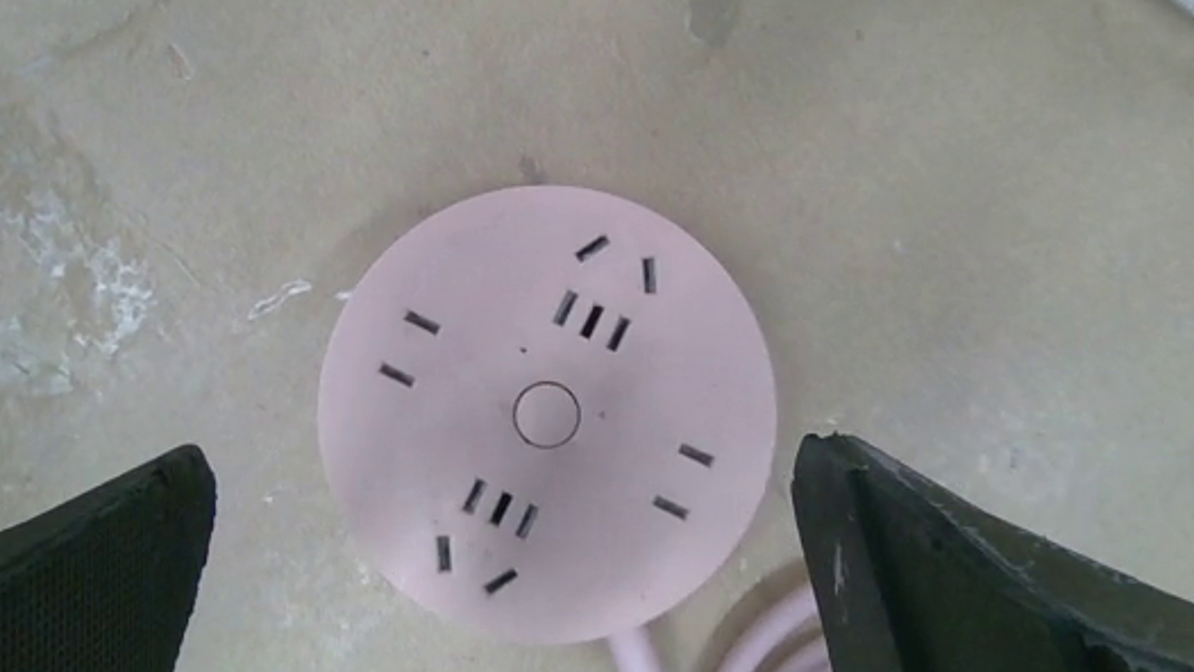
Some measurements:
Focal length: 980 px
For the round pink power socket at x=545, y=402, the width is 9.9 cm.
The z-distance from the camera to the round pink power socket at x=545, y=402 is 21.2 cm.
